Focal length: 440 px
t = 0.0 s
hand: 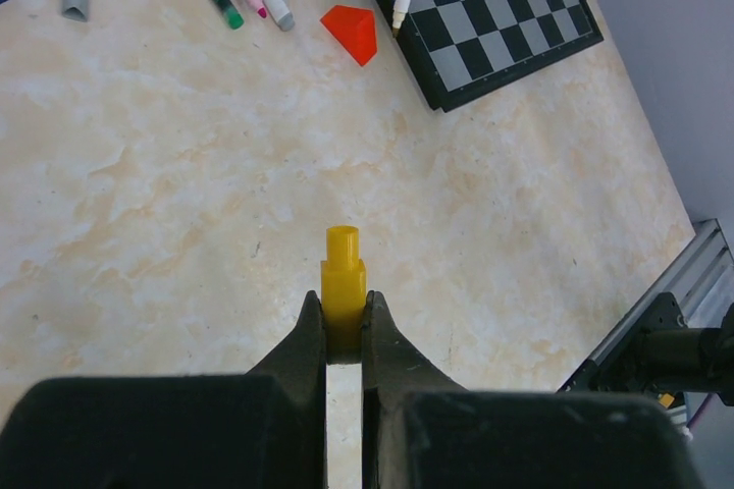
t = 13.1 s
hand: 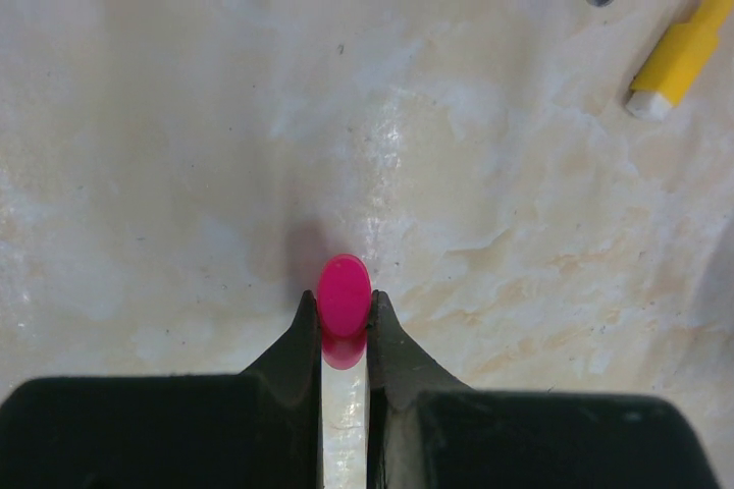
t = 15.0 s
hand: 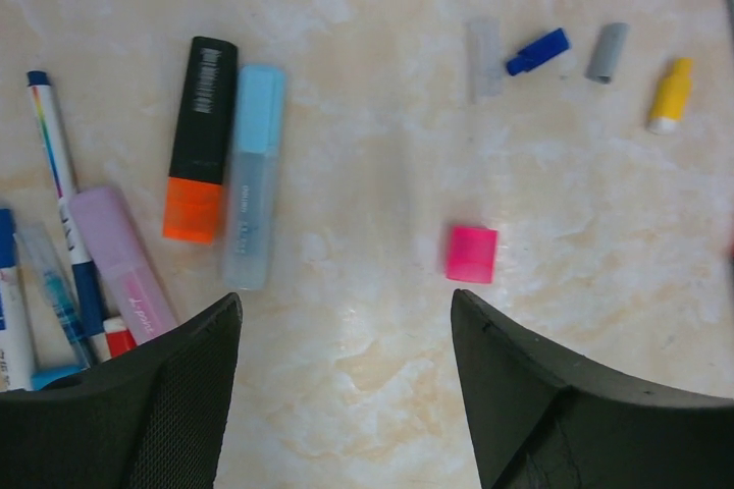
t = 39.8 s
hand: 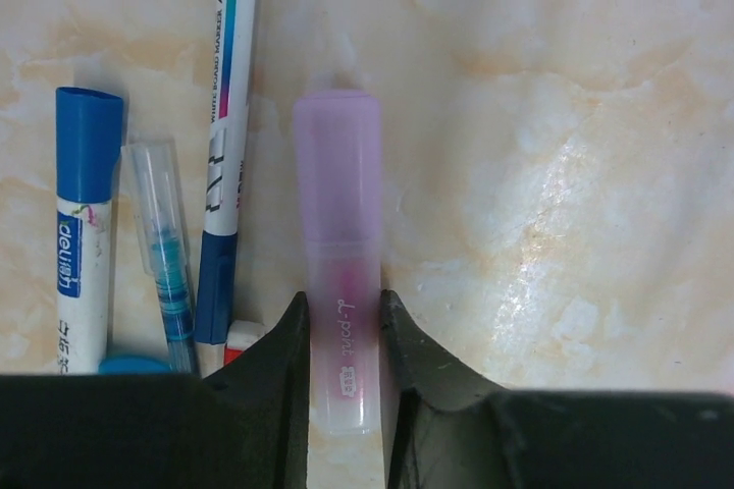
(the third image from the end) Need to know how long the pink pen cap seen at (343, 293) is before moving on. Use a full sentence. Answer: Measured end to end, the pink pen cap seen at (343, 293) is approximately 35 millimetres.
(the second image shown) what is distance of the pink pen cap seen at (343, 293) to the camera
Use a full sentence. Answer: The camera is separated from the pink pen cap seen at (343, 293) by 125 millimetres.
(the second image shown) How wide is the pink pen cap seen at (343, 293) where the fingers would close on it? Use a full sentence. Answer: The pink pen cap seen at (343, 293) is approximately 14 millimetres in width.
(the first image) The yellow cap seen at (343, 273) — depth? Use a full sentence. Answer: Along the camera's viewing axis, the yellow cap seen at (343, 273) is 123 millimetres out.
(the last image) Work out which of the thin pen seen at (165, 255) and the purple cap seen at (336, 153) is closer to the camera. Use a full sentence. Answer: Of the thin pen seen at (165, 255) and the purple cap seen at (336, 153), nearest the camera position is the purple cap.
